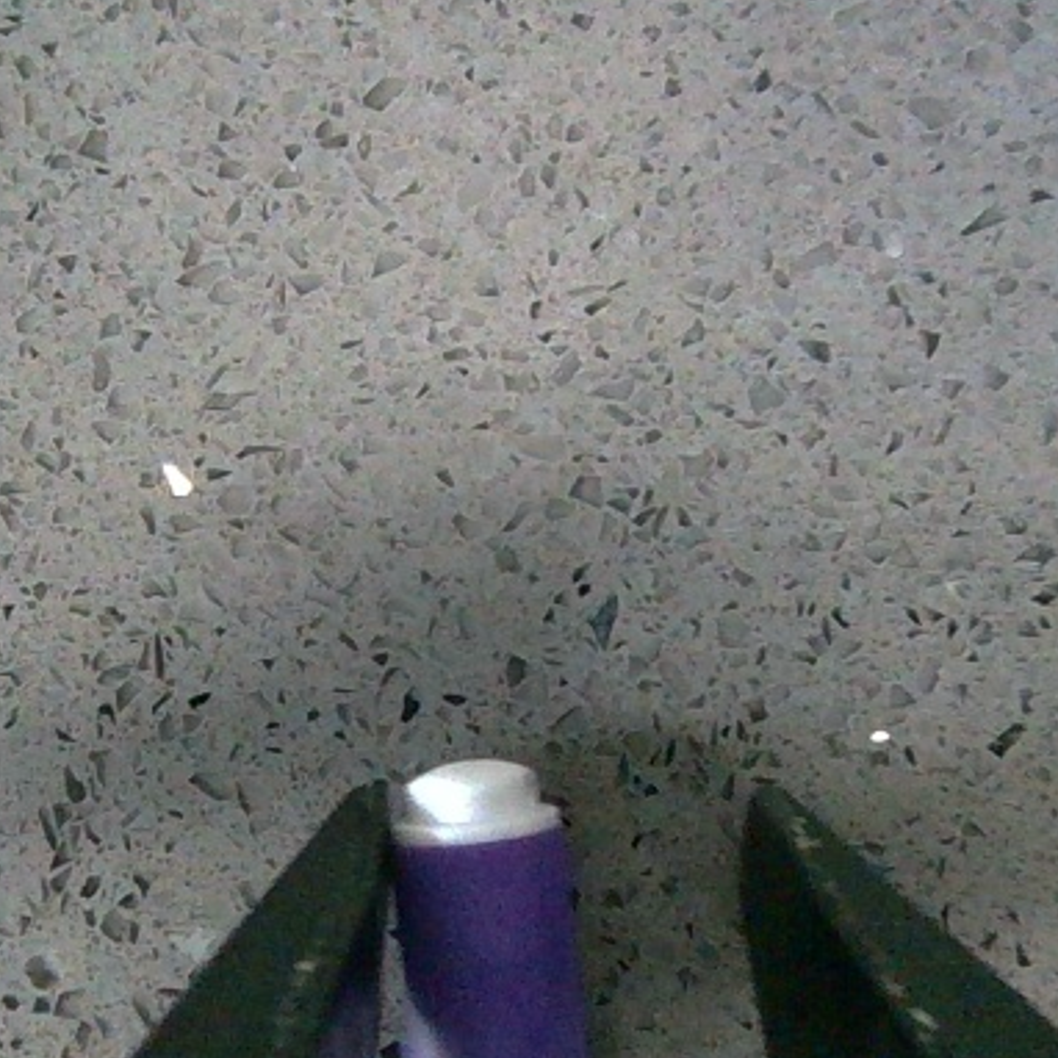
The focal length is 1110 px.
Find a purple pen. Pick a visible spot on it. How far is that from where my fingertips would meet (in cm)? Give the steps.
Where the fingertips would meet: at (549, 833), depth ≈ 10.2 cm
Purple pen: at (486, 868), depth ≈ 8.9 cm
Forward = object depth - fingertip depth = 8.9 - 10.2 = -1.3 cm
Right of the fingertips ≈ -0.6 cm
Down from the fingertips ≈ 0.0 cm
Total distance = √(forward² + right² + down²) = √((-1.3)² + (-0.6)² + 0.0²) = 1.4 cm
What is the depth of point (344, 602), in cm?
10.9
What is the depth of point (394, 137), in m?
0.11
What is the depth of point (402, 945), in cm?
9.5
